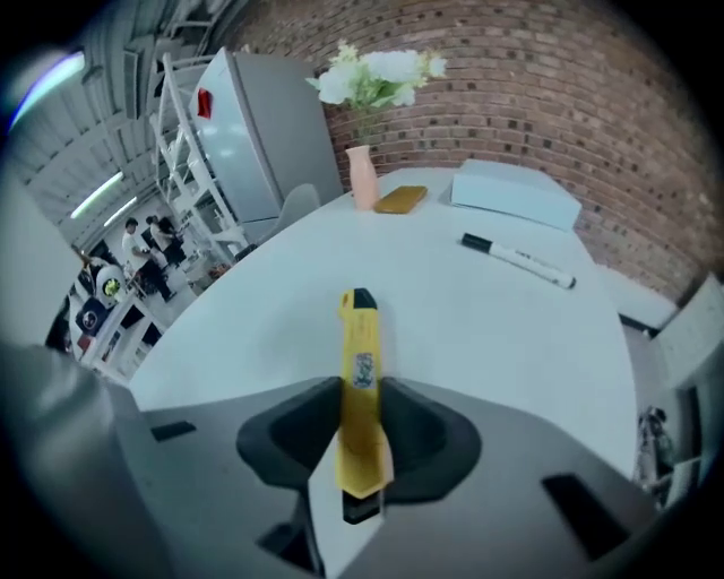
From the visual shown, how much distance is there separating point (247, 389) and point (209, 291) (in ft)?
0.87

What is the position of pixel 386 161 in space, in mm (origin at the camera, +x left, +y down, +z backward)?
(-144, -804, -885)

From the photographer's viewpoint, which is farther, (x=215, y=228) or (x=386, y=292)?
(x=215, y=228)

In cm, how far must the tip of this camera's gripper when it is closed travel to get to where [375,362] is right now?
1.7

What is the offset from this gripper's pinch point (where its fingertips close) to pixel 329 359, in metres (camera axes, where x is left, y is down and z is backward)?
(0.021, 0.003, -0.033)

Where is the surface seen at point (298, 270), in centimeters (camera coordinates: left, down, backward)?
(9.7, -3.4, -24.7)

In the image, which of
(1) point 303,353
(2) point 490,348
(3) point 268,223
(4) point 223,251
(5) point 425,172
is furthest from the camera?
(4) point 223,251

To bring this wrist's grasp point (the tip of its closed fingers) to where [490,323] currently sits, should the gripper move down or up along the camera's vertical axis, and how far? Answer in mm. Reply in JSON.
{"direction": "up", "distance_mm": 26}

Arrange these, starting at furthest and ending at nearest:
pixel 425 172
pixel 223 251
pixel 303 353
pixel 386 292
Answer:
pixel 223 251 → pixel 425 172 → pixel 386 292 → pixel 303 353

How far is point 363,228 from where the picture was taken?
0.30 metres

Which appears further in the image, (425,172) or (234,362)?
(425,172)

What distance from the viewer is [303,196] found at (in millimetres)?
620

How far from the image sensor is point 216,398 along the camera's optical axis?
0.12m

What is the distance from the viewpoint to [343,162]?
3.297 feet

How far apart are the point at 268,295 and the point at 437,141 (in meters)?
1.06

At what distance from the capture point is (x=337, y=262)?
0.24 m

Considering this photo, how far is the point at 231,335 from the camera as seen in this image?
0.596 ft

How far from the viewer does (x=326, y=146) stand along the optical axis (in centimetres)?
84.8

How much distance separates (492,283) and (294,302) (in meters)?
0.23

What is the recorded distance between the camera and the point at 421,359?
12.3 cm

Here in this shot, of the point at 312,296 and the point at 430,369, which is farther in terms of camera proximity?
the point at 312,296

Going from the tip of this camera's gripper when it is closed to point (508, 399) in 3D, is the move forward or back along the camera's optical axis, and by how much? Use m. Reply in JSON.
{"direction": "back", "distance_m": 0.022}

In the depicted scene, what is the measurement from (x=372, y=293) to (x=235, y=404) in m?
0.18

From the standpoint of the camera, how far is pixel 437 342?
0.13 m

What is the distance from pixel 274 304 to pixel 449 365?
0.665 feet

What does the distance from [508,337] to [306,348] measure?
0.18m

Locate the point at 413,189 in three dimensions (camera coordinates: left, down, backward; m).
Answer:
(-0.124, -0.253, -0.371)
